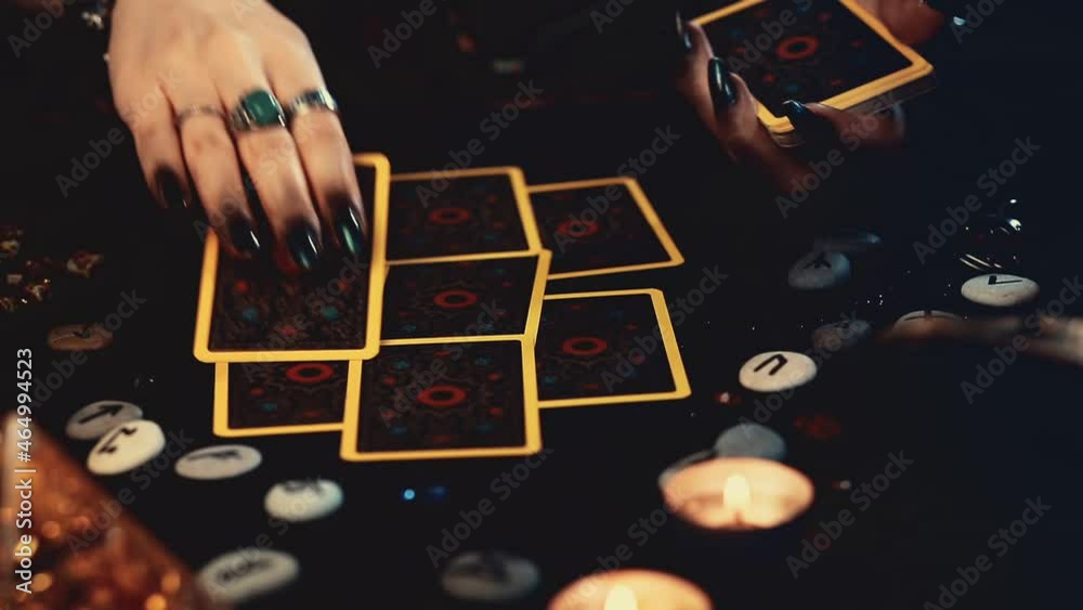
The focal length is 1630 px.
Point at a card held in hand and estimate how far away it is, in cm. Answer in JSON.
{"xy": [300, 299], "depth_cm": 54.7}
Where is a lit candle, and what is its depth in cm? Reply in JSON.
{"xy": [738, 494], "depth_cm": 44.3}
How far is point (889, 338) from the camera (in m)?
0.504
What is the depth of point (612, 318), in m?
0.534
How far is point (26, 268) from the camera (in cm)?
58.1
